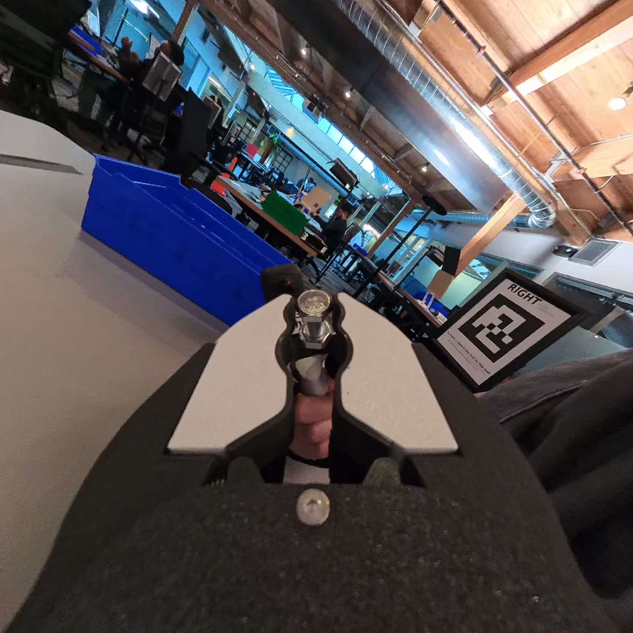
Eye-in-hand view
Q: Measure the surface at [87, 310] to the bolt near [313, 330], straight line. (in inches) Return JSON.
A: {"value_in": 10.7}
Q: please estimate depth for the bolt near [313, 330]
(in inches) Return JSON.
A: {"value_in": 5.6}
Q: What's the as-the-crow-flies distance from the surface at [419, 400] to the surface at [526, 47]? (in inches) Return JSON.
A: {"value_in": 172.2}
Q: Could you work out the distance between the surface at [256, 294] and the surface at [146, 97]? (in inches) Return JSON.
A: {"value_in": 136.0}
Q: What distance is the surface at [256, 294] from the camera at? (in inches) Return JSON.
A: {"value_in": 15.6}
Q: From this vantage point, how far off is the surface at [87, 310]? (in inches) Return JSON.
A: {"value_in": 11.1}
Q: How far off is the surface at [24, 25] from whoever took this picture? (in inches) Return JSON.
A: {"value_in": 72.4}
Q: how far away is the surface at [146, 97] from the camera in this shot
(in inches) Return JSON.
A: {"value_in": 104.7}
